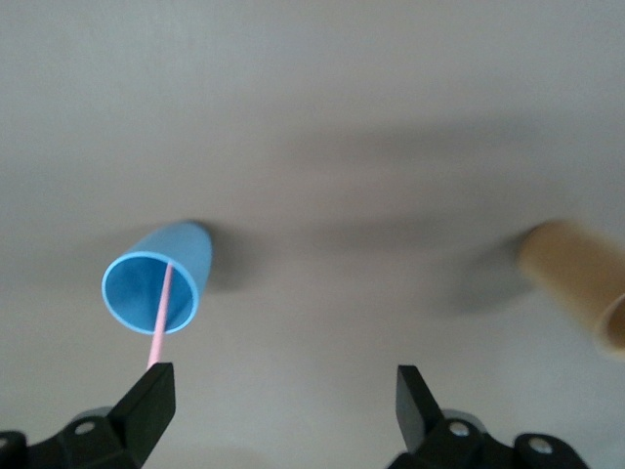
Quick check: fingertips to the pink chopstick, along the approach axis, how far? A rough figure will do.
roughly 12 centimetres
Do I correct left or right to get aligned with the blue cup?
left
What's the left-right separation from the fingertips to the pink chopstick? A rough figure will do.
left 10 centimetres
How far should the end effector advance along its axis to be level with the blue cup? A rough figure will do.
roughly 17 centimetres
